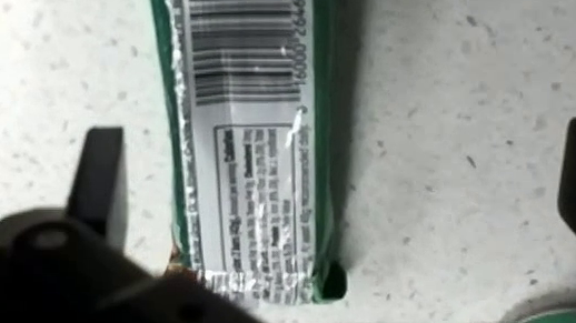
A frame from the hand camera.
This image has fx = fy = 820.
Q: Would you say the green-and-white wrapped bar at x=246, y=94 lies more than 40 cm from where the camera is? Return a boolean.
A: false
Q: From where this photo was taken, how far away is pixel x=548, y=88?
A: 21.4 cm
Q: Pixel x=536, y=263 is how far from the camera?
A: 24.1 cm
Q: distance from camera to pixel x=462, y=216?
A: 23.4 cm
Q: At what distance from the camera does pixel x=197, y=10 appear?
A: 19.0 cm
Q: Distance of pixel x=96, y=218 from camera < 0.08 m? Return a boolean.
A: false
